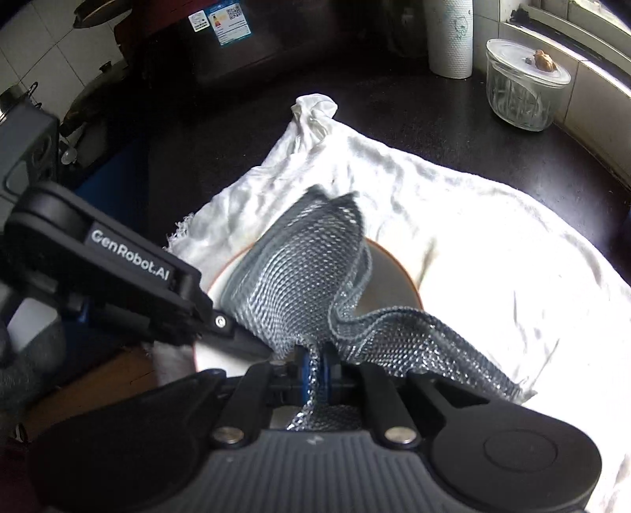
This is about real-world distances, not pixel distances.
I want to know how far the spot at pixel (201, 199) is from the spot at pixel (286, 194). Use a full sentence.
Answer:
The straight-line distance between the spot at pixel (201, 199) and the spot at pixel (286, 194) is 11.0 centimetres.
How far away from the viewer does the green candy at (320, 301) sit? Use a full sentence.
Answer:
I can't answer that: there isn't a green candy in the photo.
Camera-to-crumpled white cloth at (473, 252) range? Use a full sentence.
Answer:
The depth of the crumpled white cloth at (473, 252) is 19.4 centimetres.
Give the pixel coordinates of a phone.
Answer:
The camera can't see the phone from here.
